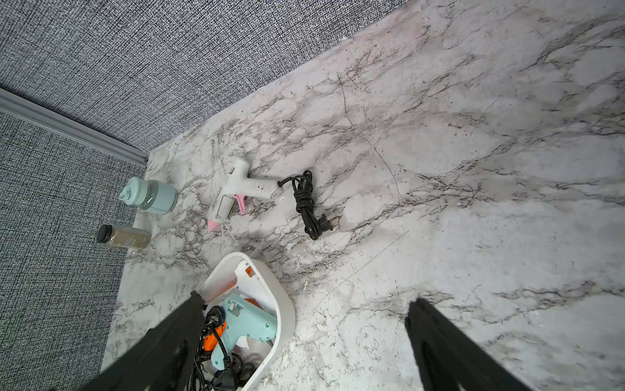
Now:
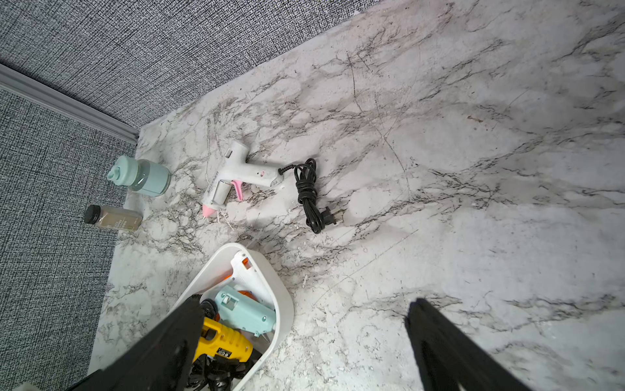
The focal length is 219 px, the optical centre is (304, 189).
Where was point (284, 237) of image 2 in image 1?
[285, 245]
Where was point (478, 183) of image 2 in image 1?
[461, 184]
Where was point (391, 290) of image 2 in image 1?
[386, 290]
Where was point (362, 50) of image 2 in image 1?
[351, 70]
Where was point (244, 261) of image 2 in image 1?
[247, 270]
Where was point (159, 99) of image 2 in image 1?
[167, 124]
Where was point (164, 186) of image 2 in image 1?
[171, 204]
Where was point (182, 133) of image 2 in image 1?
[188, 154]
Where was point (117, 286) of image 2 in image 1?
[126, 303]
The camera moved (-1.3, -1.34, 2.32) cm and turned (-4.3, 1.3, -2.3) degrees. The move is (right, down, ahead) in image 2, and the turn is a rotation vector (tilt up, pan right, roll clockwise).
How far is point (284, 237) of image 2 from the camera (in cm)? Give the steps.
Same point in image 1: (285, 245)
Lens distortion: small
With the camera's turn undone = (285, 245) rotated by (4.3, -1.3, 2.3) degrees = (278, 227)
Parallax in y = 227 - 237 = -10 px
Pixels from centre = 227 - 189 = 38 px
Depth = (focal length × move down - pixels from centre × move ahead) / parallax = (219 × (-1.34) - 38 × 2.32) / (-10) = (-293.46 - 88.16) / (-10) = -381.62 / (-10) = 38.2 cm
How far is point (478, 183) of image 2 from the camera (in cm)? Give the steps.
Same point in image 1: (461, 184)
Lens distortion: small
With the camera's turn undone = (461, 184) rotated by (4.3, -1.3, 2.3) degrees = (455, 174)
Parallax in x = 455 - 478 = -23 px
Pixels from centre = 455 - 304 = 151 px
Depth = (focal length × move right - pixels from centre × move ahead) / parallax = (219 × (-1.3) - 151 × 2.32) / (-23) = (-284.7 - 350.32) / (-23) = -635.02 / (-23) = 27.6 cm
